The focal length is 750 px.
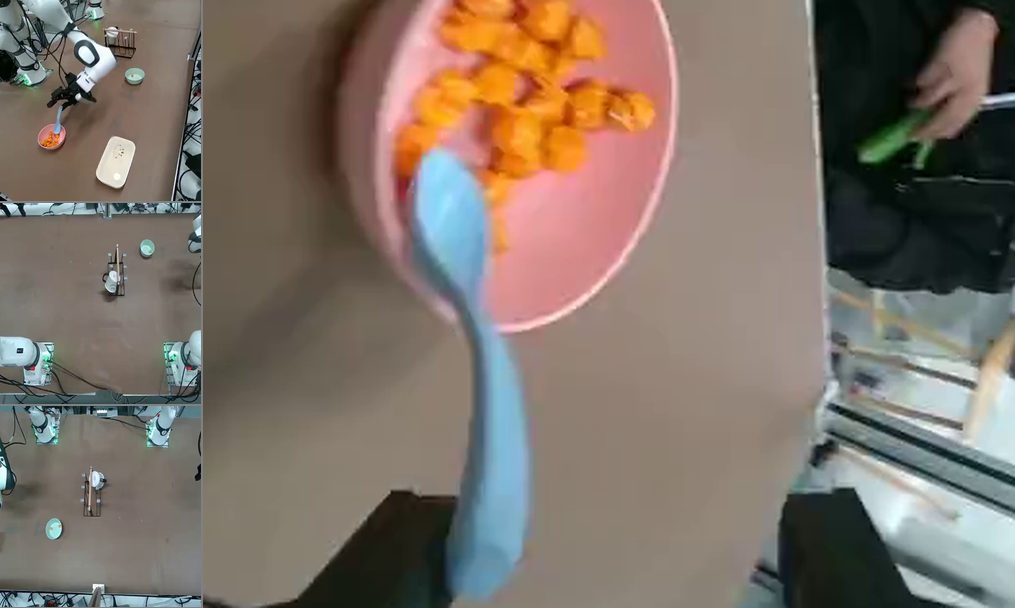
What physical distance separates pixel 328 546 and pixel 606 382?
17.6 cm

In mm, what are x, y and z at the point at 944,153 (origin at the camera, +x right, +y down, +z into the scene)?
(457, -205, 974)

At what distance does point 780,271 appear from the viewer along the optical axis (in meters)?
0.598

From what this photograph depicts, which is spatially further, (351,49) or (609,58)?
(609,58)

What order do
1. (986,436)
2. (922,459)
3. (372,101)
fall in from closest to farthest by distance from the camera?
(372,101) → (922,459) → (986,436)

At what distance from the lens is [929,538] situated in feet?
11.495

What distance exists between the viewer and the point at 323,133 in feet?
0.816

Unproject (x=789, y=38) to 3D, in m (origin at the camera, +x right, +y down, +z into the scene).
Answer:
(0.122, -0.180, 0.489)

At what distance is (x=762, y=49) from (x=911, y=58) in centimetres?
55.4

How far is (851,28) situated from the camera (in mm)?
903

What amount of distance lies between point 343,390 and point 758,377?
1.351ft

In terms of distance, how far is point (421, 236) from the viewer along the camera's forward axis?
0.219 metres

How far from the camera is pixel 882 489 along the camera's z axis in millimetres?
3415

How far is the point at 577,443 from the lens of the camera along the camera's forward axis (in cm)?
43.1

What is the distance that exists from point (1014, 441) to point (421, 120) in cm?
395.1

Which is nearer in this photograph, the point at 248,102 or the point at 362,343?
the point at 248,102

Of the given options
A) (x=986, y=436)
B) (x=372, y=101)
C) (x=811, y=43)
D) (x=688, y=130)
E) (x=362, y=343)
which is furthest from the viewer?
(x=986, y=436)

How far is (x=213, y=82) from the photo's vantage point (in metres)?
0.217

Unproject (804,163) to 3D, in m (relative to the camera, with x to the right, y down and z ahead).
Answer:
(0.154, -0.111, 0.572)

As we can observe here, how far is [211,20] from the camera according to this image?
21.1 centimetres

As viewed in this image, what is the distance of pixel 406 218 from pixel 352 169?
0.022 metres

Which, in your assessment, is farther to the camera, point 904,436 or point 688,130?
point 904,436

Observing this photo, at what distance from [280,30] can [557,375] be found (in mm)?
219
